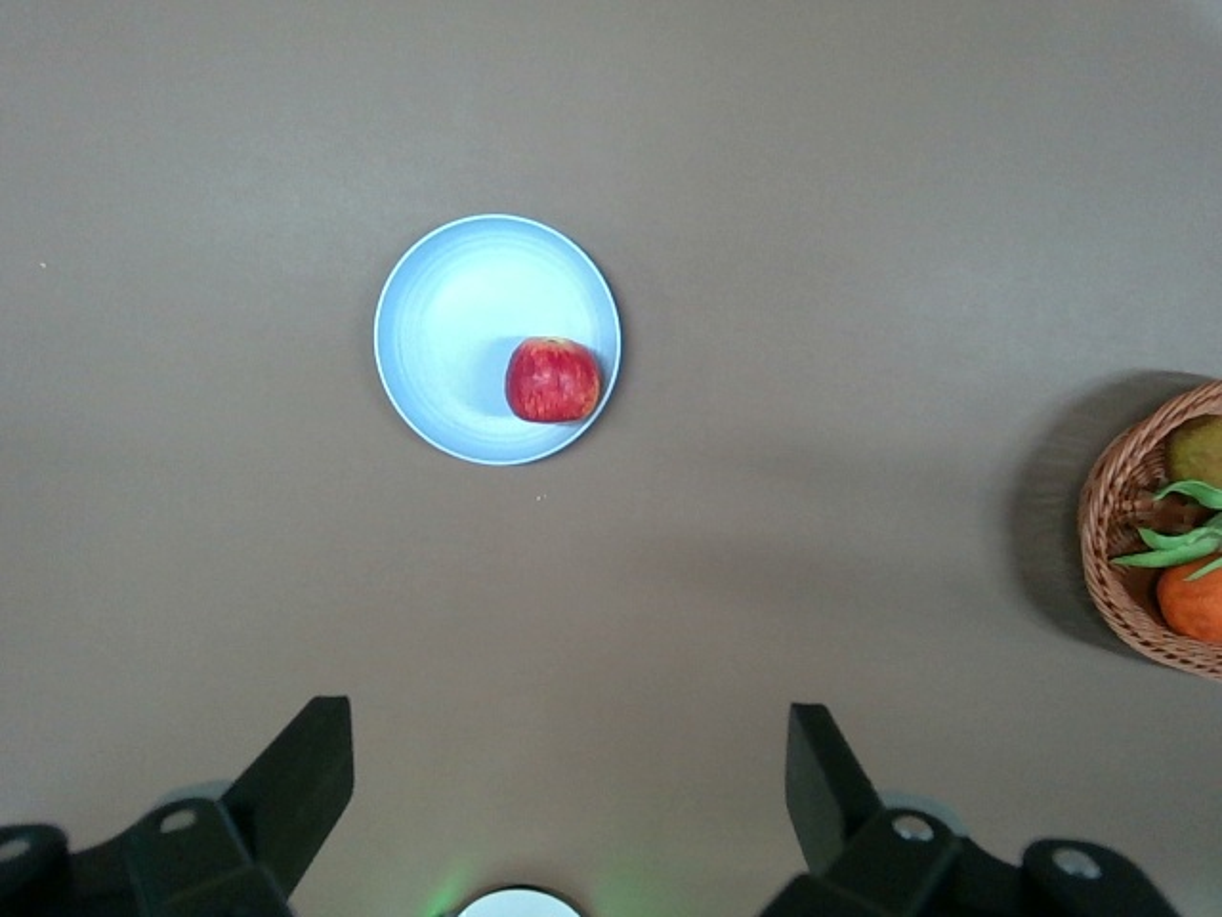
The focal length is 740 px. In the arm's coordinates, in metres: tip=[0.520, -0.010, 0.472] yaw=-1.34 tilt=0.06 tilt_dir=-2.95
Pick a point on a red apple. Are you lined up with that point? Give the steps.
Red apple: pixel (554, 386)
Spot straight below the gripper: (606, 458)
Error right in the image: about -0.036 m
Error up in the image: about 0.065 m
Image right, in the arm's axes = (cos(yaw), sin(yaw)) = (cos(-1.34), sin(-1.34)) = (0.229, -0.973)
Image up, in the arm's axes = (-sin(yaw), cos(yaw)) = (0.973, 0.229)
Move = error right * image right + error up * image up = -0.036 * (0.229, -0.973) + 0.065 * (0.973, 0.229) = (0.055, 0.050) m
Target = tip + move = (0.520, -0.010) + (0.055, 0.050) = (0.575, 0.040) m
Length of the move = sqrt(0.055^2 + 0.050^2) = 0.074 m
Lined up (within 0.02 m)? 0.074 >= 0.02, so no
